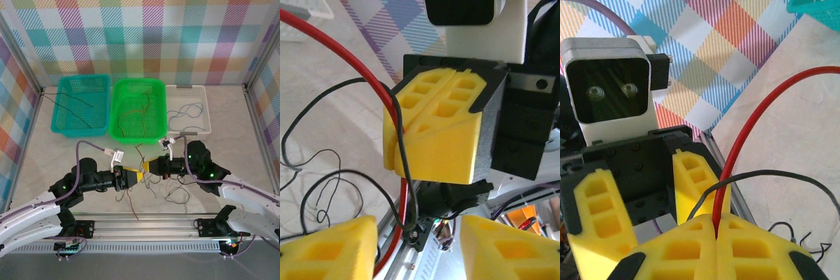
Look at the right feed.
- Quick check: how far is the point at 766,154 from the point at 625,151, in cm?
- Around 33.5 cm
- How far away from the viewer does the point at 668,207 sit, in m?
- Around 0.182 m
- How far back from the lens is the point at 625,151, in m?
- Around 0.154 m
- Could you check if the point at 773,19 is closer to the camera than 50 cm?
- No
